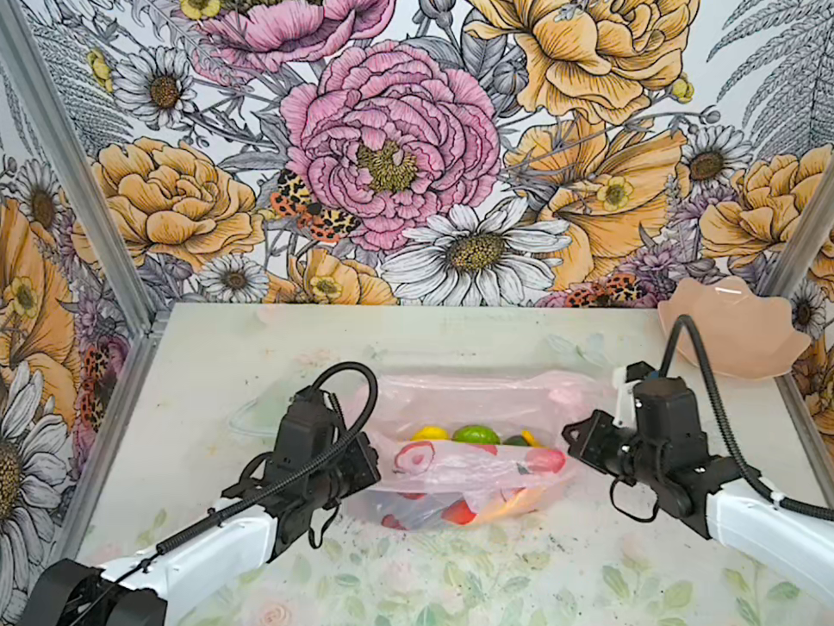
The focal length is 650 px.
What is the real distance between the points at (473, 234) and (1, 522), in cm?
82.6
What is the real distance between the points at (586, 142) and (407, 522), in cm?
63.8
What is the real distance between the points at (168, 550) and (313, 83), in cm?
69.9
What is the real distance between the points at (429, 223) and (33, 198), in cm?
60.0
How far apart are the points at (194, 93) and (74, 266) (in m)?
0.342
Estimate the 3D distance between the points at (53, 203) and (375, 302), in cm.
55.2
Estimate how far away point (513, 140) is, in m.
1.014
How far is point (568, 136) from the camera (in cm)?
100.8
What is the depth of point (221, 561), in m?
0.567
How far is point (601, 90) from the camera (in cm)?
95.4
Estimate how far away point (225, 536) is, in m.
0.575
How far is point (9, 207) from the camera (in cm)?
88.6
